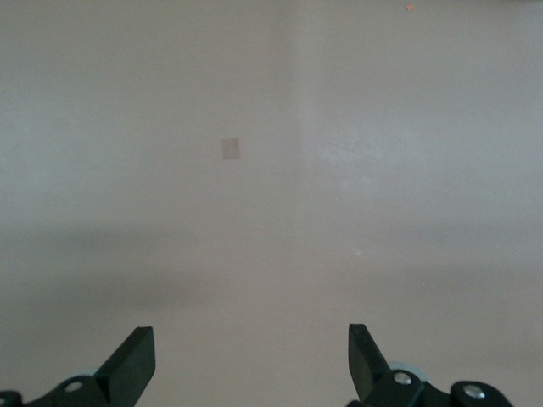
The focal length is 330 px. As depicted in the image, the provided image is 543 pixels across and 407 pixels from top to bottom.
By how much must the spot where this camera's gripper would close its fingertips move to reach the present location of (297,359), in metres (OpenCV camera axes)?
(0.046, 0.170, 0.333)

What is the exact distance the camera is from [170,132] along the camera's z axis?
45.1cm

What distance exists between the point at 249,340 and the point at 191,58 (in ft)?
1.347

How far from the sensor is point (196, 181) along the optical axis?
460mm

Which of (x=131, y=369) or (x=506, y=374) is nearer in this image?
(x=131, y=369)

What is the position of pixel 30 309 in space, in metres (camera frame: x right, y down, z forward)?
(-0.332, 0.140, 0.445)

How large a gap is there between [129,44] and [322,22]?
0.879 ft

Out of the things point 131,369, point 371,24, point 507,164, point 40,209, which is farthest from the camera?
point 507,164

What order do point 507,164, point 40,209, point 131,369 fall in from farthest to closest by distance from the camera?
point 507,164 → point 40,209 → point 131,369

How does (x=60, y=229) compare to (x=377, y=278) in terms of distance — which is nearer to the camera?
(x=60, y=229)

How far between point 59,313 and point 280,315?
308mm

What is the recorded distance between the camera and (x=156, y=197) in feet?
1.492

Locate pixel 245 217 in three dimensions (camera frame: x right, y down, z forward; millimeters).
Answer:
(-41, 15, 472)

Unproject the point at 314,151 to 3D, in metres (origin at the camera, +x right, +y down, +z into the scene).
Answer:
(0.058, -0.081, 0.477)

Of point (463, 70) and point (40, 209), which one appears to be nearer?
point (40, 209)

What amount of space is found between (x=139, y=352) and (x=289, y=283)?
1.197 feet

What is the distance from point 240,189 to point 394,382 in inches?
15.16

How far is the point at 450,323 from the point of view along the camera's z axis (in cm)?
52.3

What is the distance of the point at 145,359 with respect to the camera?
14.1 centimetres

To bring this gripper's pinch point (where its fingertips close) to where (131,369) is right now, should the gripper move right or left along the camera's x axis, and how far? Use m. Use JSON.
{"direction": "left", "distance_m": 0.045}

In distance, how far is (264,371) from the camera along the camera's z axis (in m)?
0.492

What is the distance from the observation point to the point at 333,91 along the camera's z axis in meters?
0.473

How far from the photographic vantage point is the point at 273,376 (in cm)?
49.5

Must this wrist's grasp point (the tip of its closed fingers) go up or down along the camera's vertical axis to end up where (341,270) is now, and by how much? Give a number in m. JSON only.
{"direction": "down", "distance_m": 0.032}

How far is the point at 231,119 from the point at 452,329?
0.476 meters

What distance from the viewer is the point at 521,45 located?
50.4 centimetres

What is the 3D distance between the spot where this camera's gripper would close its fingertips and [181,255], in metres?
0.324
